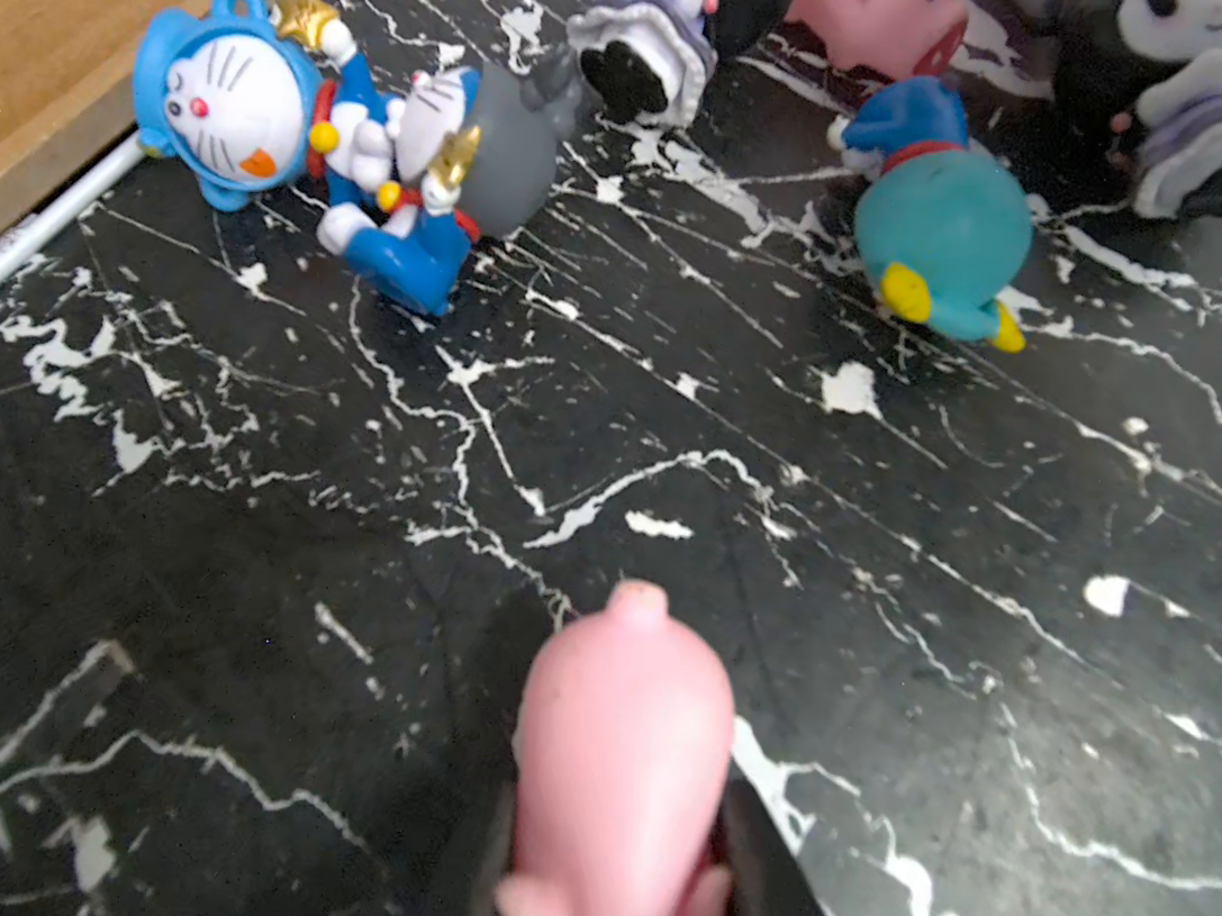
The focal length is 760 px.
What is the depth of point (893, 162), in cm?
13.7
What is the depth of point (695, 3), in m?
0.144
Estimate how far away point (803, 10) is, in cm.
16.7
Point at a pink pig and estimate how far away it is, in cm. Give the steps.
Pixel: (611, 900)
Endpoints: (516, 813), (708, 839)
Apparent size = √((708 - 516)² + (839 - 813)²) = 194 px
True size ≈ 2.0 cm
Depth = focal length × true size / apparent size = 760 × 2.0 / 194 = 7.8 cm
